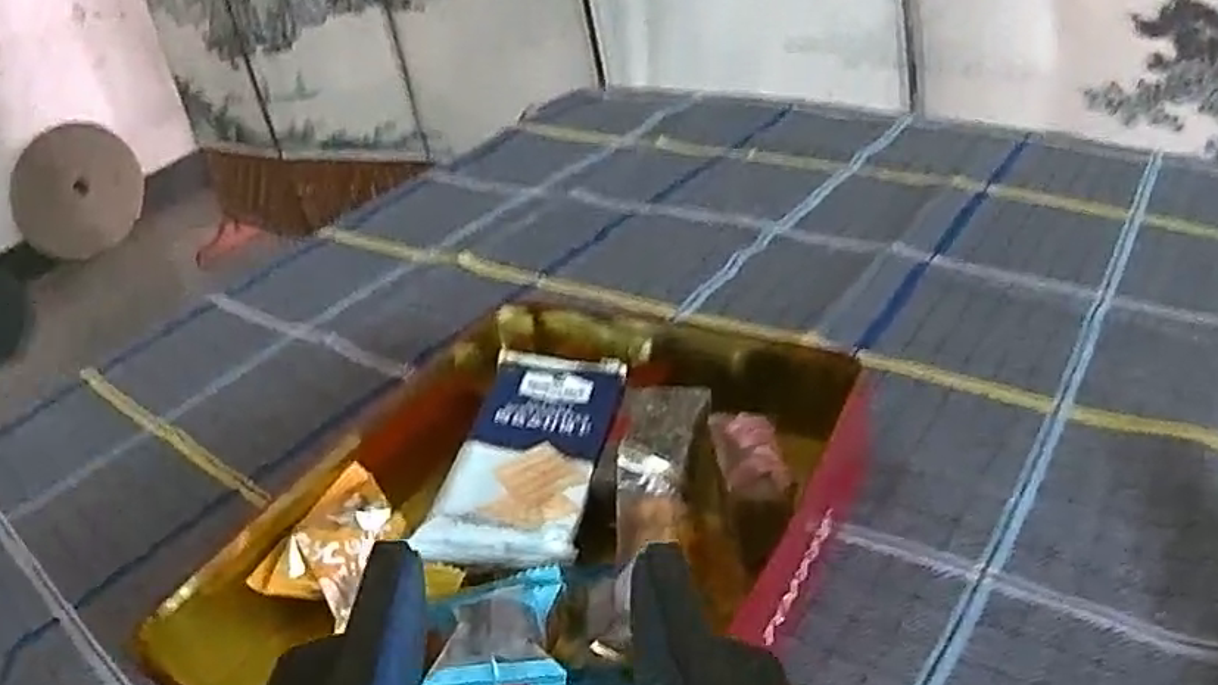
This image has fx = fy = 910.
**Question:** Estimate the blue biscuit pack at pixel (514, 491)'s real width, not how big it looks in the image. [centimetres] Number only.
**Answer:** 5.2

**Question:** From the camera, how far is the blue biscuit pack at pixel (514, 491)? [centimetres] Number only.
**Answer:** 33.4

